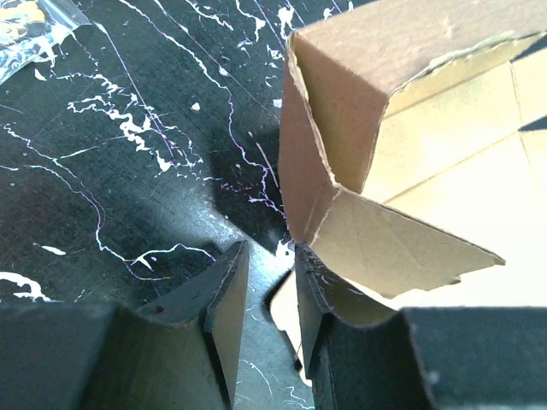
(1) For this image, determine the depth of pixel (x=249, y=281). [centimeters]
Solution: 19.0 cm
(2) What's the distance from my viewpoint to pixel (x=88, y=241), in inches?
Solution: 6.5 in
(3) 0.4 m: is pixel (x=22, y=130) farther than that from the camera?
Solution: No
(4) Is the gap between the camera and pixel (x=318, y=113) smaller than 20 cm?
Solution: Yes
